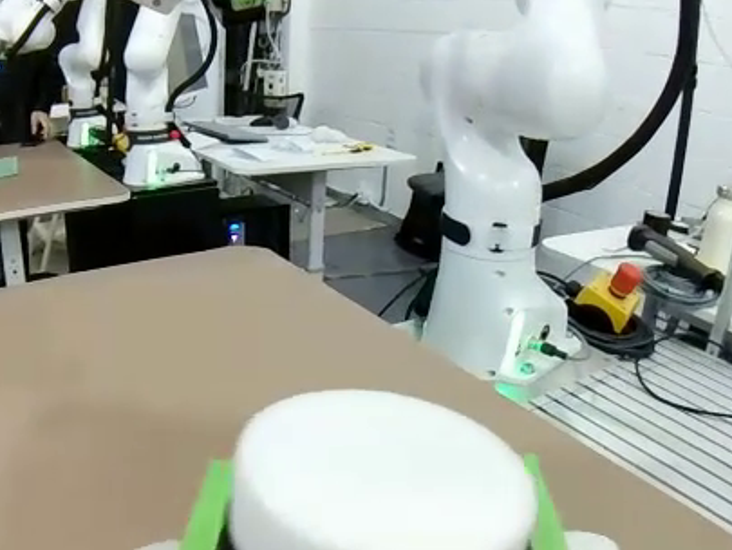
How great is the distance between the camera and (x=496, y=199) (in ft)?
2.273

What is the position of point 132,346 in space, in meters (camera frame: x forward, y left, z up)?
(0.516, 0.193, -0.057)

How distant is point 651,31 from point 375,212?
2.267 m

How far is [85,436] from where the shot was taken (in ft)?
1.283

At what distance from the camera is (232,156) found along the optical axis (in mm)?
1841

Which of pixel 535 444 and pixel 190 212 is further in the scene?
pixel 190 212

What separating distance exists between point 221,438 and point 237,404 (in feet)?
0.140

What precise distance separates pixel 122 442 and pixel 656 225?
1028 mm

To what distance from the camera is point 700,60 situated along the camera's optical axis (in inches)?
91.59

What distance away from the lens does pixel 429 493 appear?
11.3 centimetres

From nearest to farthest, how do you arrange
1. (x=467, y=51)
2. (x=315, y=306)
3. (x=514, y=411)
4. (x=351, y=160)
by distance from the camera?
(x=514, y=411) → (x=315, y=306) → (x=467, y=51) → (x=351, y=160)

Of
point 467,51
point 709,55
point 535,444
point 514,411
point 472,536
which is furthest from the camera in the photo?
point 709,55

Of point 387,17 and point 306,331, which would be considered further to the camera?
point 387,17

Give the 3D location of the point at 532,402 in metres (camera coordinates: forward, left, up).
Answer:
(0.726, -0.191, -0.145)

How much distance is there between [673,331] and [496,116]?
0.485 m

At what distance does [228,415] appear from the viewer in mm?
429

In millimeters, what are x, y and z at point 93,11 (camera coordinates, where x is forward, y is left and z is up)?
(2194, 1027, 1001)

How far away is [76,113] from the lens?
7.487 ft

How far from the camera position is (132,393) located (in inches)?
17.58

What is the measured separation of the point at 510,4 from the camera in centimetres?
302.7

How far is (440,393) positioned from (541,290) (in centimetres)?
34.0

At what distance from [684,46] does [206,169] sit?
1.397 m

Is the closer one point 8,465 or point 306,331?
point 8,465
